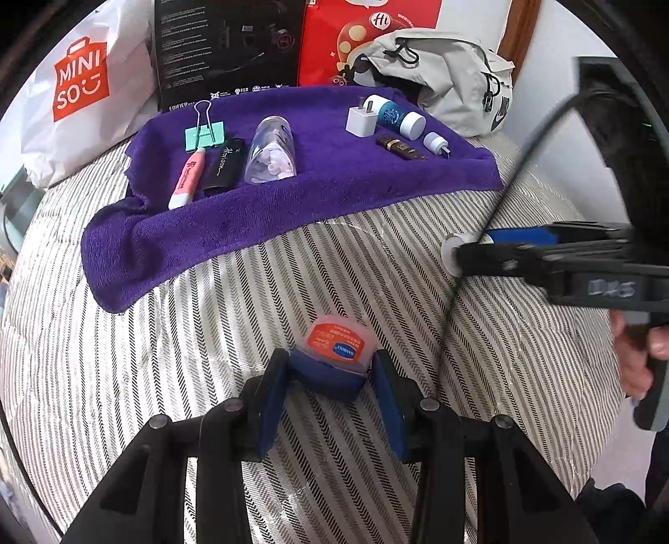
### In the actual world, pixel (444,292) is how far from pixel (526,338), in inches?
3.1 inches

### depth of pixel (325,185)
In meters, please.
0.152 meters

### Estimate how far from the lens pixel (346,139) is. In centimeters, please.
24.0 centimeters

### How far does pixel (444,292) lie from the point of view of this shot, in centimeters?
16.0 centimeters

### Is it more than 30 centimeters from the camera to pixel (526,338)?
No

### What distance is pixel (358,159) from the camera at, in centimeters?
22.2 centimeters

